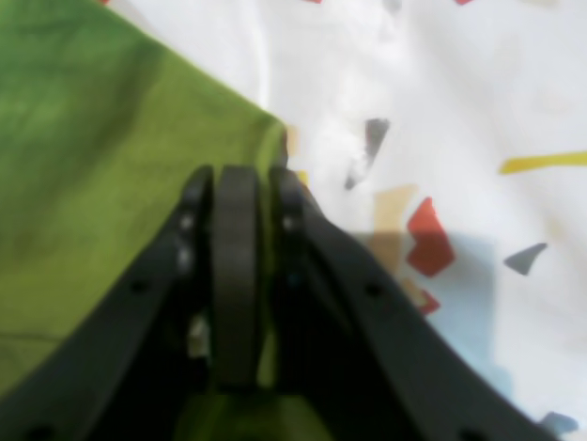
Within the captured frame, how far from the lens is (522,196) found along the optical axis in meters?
0.112

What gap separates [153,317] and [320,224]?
0.129ft

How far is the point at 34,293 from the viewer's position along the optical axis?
115mm

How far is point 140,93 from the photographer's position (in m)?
0.109

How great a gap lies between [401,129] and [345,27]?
24 millimetres

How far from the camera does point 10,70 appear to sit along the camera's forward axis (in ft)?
0.354

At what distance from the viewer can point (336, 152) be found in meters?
0.115

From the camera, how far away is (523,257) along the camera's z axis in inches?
4.43

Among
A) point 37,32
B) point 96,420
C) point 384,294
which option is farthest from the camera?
point 37,32

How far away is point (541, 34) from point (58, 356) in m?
0.107

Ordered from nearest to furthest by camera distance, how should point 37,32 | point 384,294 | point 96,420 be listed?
point 96,420
point 384,294
point 37,32

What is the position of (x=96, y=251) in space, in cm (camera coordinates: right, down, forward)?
(-4.5, 0.7, 11.3)

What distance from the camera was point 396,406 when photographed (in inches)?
2.47

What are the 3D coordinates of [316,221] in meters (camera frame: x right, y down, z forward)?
(0.004, 0.000, 0.103)

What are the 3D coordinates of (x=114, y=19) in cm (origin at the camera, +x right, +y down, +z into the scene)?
(-3.9, -4.3, 11.1)

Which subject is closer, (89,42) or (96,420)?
(96,420)

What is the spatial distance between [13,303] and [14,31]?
2.37 inches

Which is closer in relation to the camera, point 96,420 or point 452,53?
point 96,420

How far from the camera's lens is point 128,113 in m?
0.110

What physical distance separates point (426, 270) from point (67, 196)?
3.21 inches

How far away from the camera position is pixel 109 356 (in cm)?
6.7

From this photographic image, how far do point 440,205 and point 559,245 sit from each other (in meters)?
0.025
